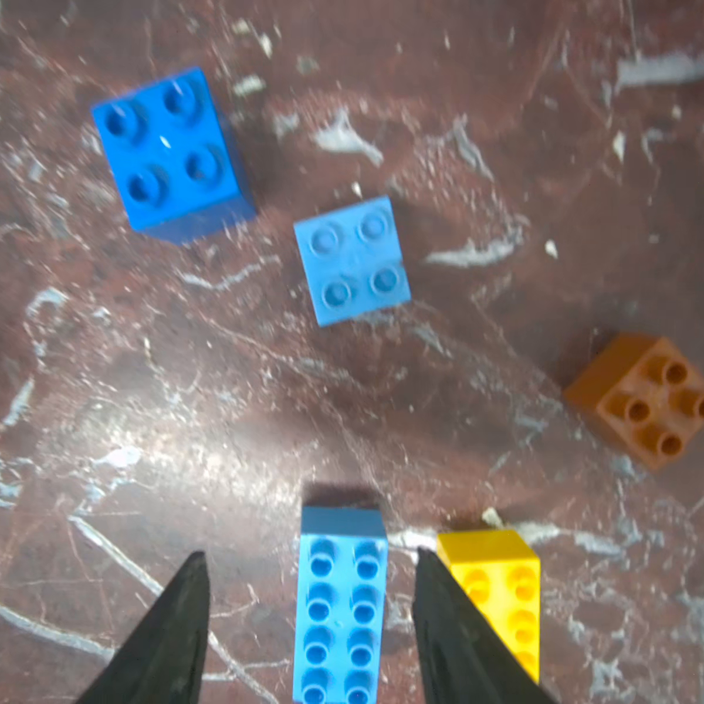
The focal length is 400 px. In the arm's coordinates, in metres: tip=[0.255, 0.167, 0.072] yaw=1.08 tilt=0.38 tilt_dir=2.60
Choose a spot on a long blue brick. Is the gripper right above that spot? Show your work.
Long blue brick: at (338, 615)
Going straight down, the gripper lands at: (309, 467)
Offset right in the picture ≈ 0.011 m
Offset up in the picture ≈ -0.045 m
Picture right, in the arm's axes = (cos(yaw), sin(yaw)) = (cos(1.08), sin(1.08)) = (0.471, 0.882)
Picture up, in the arm's axes = (-sin(yaw), cos(yaw)) = (-0.882, 0.471)
Move = offset right × picture right + offset up × picture up = 0.011 × (0.471, 0.882) + (-0.045) × (-0.882, 0.471) = (0.045, -0.011) m
New position = tip + move = (0.255, 0.167) + (0.045, -0.011) = (0.300, 0.156) m
Distance to move = √(0.045² + (-0.011)²) = 0.046 m
Lined up (within 0.02 m)? 0.046 ≥ 0.02, so no
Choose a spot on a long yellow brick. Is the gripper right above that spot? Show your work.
Long yellow brick: at (503, 585)
Going straight down, the gripper lands at: (309, 467)
Offset right in the picture ≈ 0.070 m
Offset up in the picture ≈ -0.033 m
Picture right, in the arm's axes = (cos(yaw), sin(yaw)) = (cos(1.08), sin(1.08)) = (0.471, 0.882)
Picture up, in the arm's axes = (-sin(yaw), cos(yaw)) = (-0.882, 0.471)
Move = offset right × picture right + offset up × picture up = 0.070 × (0.471, 0.882) + (-0.033) × (-0.882, 0.471) = (0.062, 0.046) m
New position = tip + move = (0.255, 0.167) + (0.062, 0.046) = (0.317, 0.213) m
Distance to move = √(0.062² + 0.046²) = 0.077 m
Lined up (within 0.02 m)? 0.077 ≥ 0.02, so no
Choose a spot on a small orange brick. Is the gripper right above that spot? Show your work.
Small orange brick: at (645, 402)
Going straight down, the gripper lands at: (309, 467)
Offset right in the picture ≈ 0.111 m
Offset up in the picture ≈ 0.031 m
Picture right, in the arm's axes = (cos(yaw), sin(yaw)) = (cos(1.08), sin(1.08)) = (0.471, 0.882)
Picture up, in the arm's axes = (-sin(yaw), cos(yaw)) = (-0.882, 0.471)
Move = offset right × picture right + offset up × picture up = 0.111 × (0.471, 0.882) + 0.031 × (-0.882, 0.471) = (0.025, 0.113) m
New position = tip + move = (0.255, 0.167) + (0.025, 0.113) = (0.280, 0.280) m
Distance to move = √(0.025² + 0.113²) = 0.116 m
Lined up (within 0.02 m)? 0.116 ≥ 0.02, so no
